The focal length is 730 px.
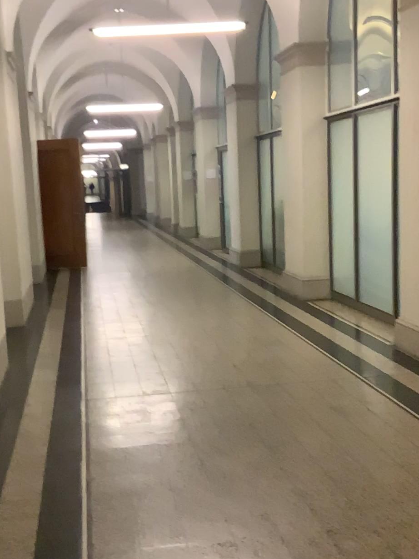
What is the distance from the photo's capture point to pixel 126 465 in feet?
12.6

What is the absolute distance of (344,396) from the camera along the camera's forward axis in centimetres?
486

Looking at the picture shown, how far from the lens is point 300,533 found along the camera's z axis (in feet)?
10.1

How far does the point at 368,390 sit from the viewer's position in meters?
4.99

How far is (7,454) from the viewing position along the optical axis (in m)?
4.06

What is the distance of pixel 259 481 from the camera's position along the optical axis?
359 cm

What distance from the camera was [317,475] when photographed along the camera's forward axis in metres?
3.65

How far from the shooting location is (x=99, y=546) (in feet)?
9.80

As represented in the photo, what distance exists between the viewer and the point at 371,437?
163 inches
